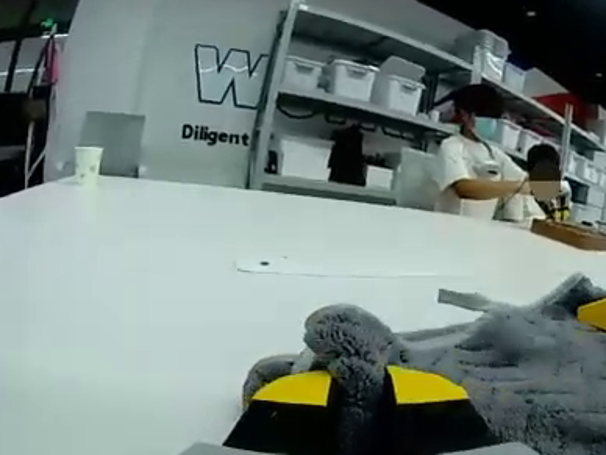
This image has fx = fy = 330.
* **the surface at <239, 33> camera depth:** 2237 mm
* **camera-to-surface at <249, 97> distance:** 2402 mm
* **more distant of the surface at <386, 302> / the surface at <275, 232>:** the surface at <275, 232>
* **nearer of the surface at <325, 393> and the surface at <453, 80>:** the surface at <325, 393>
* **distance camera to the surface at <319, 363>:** 105 mm
